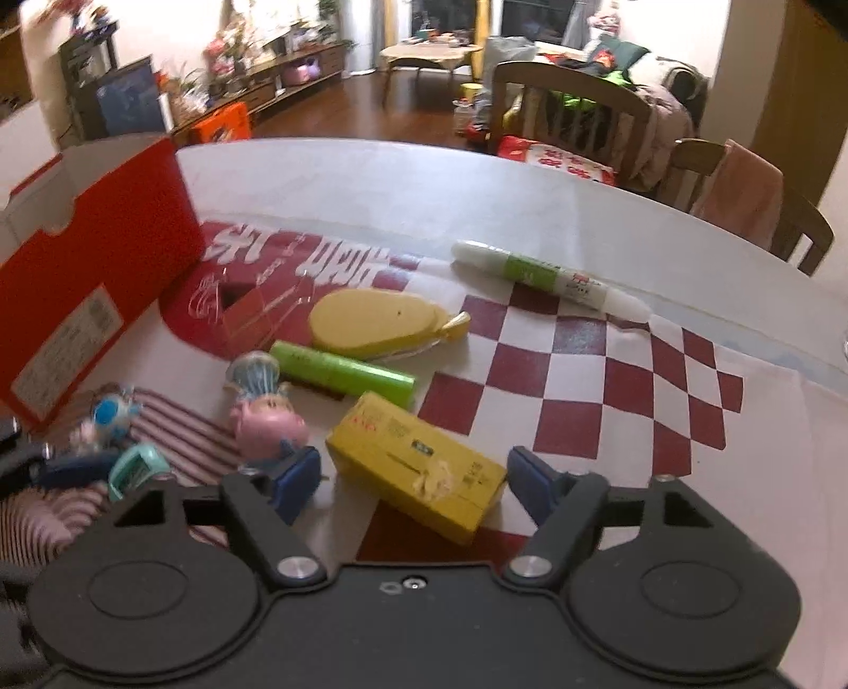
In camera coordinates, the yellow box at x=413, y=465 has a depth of fifteen centimetres.
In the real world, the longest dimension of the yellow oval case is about nine centimetres.
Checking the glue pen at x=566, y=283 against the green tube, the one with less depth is the green tube.
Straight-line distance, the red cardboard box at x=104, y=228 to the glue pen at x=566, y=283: thirty centimetres.
